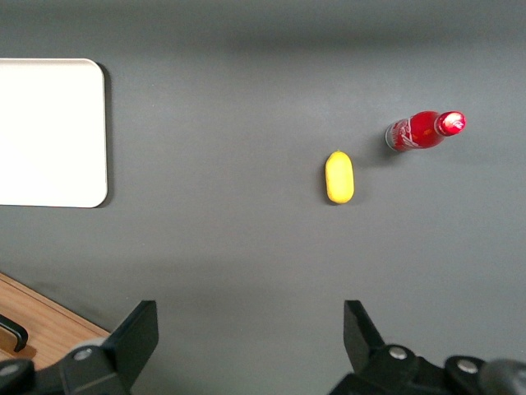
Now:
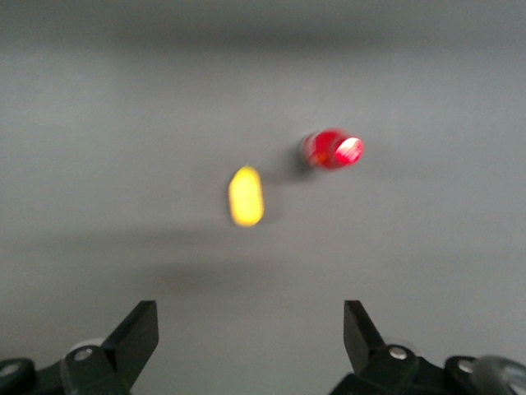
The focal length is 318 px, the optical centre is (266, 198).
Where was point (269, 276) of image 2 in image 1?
[356, 253]
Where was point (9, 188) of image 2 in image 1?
[134, 171]
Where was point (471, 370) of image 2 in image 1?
on the gripper
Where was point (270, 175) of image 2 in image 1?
[359, 159]
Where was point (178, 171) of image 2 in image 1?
[277, 156]
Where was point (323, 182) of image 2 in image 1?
[407, 166]
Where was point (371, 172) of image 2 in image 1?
[453, 157]
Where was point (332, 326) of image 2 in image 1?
[415, 305]
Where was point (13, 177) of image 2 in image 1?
[138, 161]
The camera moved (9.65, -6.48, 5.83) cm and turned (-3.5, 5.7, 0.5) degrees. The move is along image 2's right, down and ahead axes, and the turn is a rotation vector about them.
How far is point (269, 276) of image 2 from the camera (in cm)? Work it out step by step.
In image 1: (356, 253)
Lens distortion: small
Corrected for the turn = (356, 253) rotated by (3.5, -5.7, -0.5) degrees = (322, 232)
Parallax in x = 322 - 269 = 53 px
Pixels from centre = 322 - 266 = 56 px
Depth = (focal length * move right - pixels from centre * move ahead) / parallax = (318 * 9.65 - 56 * 5.83) / 53 = (3068.7 - 326.48) / 53 = 2742.22 / 53 = 51.7 cm
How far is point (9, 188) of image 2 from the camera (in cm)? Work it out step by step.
In image 1: (134, 171)
Lens distortion: small
Corrected for the turn = (134, 171) rotated by (3.5, -5.7, -0.5) degrees = (94, 151)
Parallax in x = 94 - 9 = 85 px
Pixels from centre = 94 - 266 = -172 px
Depth = (focal length * move right - pixels from centre * move ahead) / parallax = (318 * 9.65 - (-172) * 5.83) / 85 = (3068.7 - (-1002.76)) / 85 = 4071.46 / 85 = 47.9 cm
